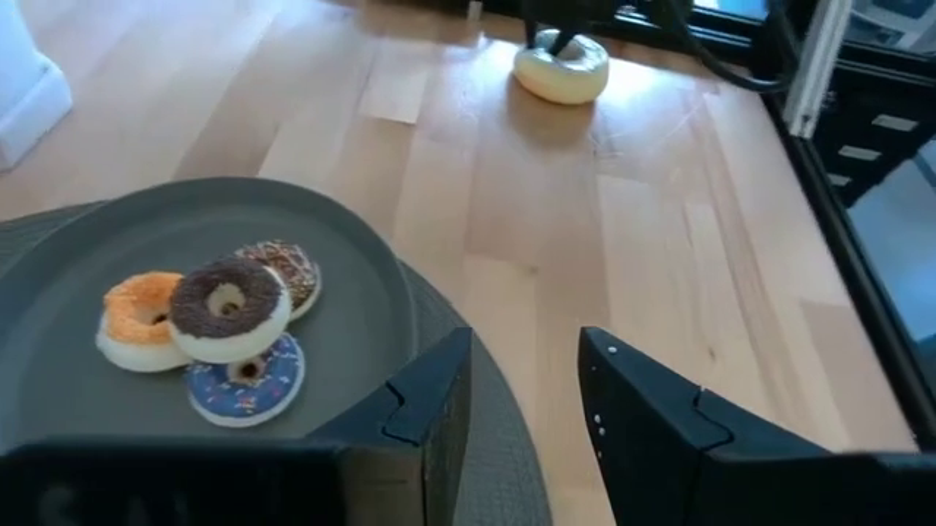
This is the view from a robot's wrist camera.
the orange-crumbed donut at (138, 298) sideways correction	Left: 16.6 cm
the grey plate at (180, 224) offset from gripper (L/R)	Left: 17.7 cm
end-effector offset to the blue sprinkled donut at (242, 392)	Left: 11.1 cm, then down: 6.6 cm, then forward: 7.8 cm
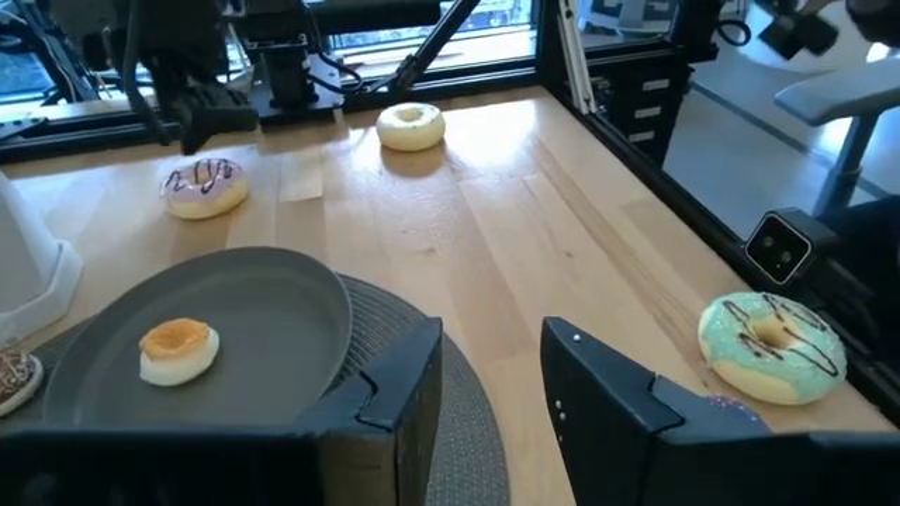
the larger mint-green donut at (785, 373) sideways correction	Right: 19.4 cm
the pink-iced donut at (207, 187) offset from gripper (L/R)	Left: 25.4 cm
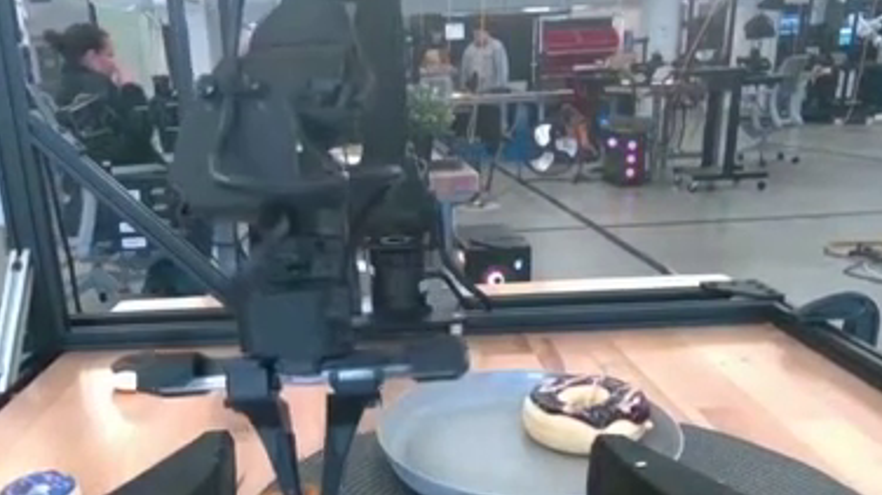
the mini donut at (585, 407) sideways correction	Right: 15.2 cm
